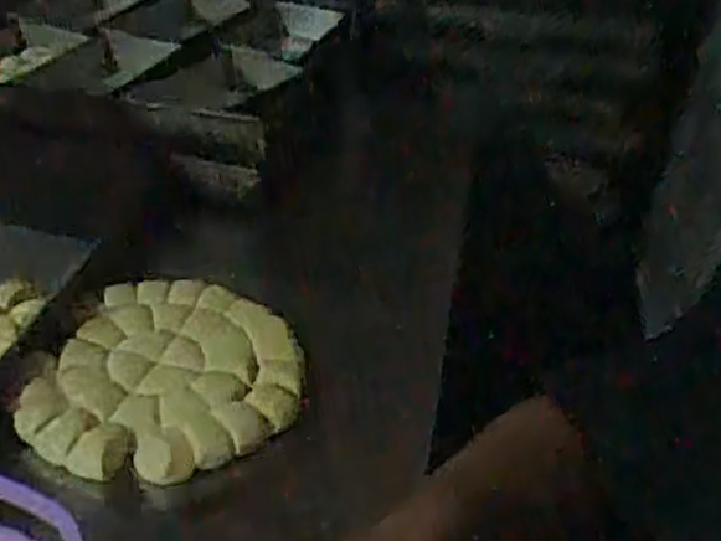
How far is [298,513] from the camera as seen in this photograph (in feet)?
2.408

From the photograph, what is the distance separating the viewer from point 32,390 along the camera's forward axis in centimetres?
71.4

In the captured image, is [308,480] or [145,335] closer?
[308,480]

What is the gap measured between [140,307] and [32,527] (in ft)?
1.129

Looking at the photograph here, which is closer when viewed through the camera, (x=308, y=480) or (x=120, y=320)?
(x=308, y=480)

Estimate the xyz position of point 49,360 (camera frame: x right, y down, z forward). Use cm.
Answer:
(-26.1, 7.5, 76.3)

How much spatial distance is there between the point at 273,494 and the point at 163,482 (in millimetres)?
88

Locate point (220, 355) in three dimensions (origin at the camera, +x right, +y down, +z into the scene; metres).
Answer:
(-0.121, 0.073, 0.787)

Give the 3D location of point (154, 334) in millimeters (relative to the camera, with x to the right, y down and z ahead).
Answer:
(-185, 57, 819)

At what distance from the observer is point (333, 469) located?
73.4 centimetres

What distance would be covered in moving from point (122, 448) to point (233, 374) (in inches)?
4.48

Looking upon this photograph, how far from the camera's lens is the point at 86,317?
0.801 metres

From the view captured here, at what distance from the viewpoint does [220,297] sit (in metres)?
0.840

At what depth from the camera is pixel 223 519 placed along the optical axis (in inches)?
28.10

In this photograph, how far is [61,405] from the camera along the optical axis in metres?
0.707

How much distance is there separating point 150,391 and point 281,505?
0.139 meters

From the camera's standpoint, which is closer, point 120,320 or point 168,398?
point 168,398

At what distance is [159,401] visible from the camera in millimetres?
725

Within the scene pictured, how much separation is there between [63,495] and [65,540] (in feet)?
0.659

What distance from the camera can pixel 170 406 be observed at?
0.726 m

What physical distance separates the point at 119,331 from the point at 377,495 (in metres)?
0.266
